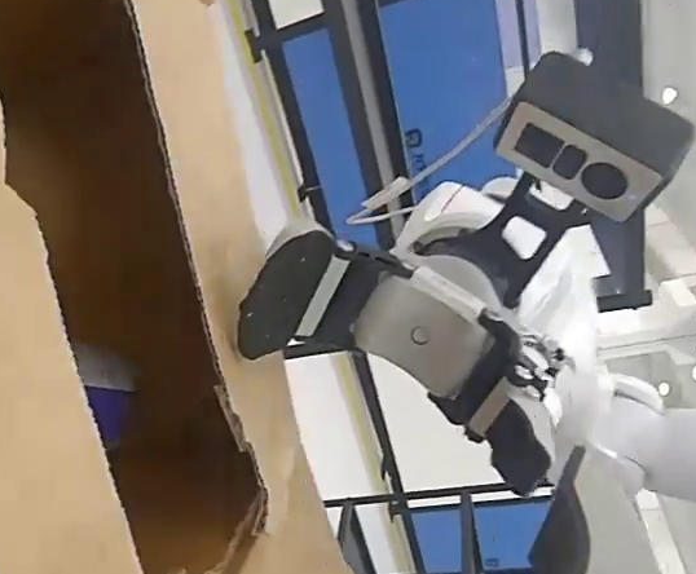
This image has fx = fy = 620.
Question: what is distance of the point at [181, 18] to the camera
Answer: Depth: 27.3 centimetres.

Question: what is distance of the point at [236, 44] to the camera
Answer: Depth: 288.7 centimetres.

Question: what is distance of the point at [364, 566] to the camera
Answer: Depth: 171.0 centimetres.

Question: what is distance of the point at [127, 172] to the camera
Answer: Depth: 31.9 centimetres.

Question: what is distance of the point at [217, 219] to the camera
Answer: Depth: 26.3 centimetres.

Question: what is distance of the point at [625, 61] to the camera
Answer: Depth: 88.5 centimetres.

